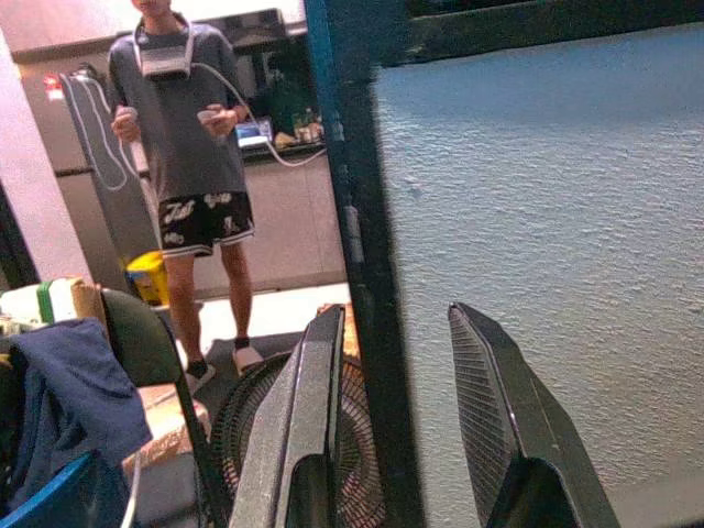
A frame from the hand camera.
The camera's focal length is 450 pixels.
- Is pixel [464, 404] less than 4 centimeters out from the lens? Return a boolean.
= false
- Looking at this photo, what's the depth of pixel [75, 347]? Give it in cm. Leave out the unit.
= 45.8
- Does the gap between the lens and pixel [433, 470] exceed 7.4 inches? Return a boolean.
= true
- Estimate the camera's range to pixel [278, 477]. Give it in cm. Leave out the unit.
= 6.3
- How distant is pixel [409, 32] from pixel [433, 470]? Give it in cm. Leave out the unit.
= 29.0
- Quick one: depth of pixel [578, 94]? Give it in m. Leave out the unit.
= 0.248
